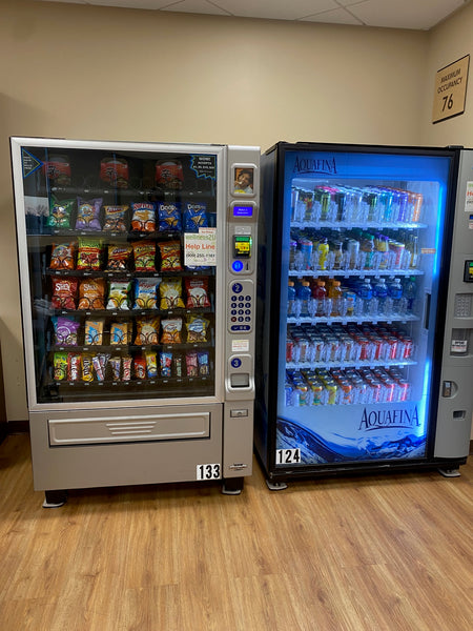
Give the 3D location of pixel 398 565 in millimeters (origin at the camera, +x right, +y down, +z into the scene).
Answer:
(780, 1199, 2238)

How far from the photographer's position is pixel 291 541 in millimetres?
2387

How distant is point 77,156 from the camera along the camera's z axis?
8.13 feet

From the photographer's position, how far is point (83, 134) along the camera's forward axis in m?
3.14

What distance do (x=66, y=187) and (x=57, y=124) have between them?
95cm

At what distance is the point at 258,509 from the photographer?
8.68ft

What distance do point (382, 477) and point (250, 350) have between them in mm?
1279

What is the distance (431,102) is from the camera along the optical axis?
336 cm

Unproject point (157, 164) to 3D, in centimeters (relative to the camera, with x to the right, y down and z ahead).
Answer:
(-43, -82, 252)

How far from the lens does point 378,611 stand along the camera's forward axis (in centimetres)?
196

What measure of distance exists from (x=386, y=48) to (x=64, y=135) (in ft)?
7.63

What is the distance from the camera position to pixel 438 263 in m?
2.78

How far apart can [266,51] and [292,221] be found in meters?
1.37

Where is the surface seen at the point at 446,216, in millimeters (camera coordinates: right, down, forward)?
(1220, -578, 2713)

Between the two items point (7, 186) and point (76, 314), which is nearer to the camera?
point (76, 314)

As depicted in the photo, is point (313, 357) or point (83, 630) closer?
point (83, 630)

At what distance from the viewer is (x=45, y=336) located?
2.59 metres

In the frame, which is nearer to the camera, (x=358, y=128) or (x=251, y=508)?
(x=251, y=508)

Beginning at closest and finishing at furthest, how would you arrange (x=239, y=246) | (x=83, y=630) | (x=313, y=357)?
(x=83, y=630)
(x=239, y=246)
(x=313, y=357)

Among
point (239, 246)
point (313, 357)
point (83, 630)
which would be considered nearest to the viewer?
point (83, 630)

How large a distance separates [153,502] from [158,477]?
0.54 ft

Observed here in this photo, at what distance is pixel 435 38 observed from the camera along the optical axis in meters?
3.26

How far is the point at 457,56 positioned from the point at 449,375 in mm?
2081
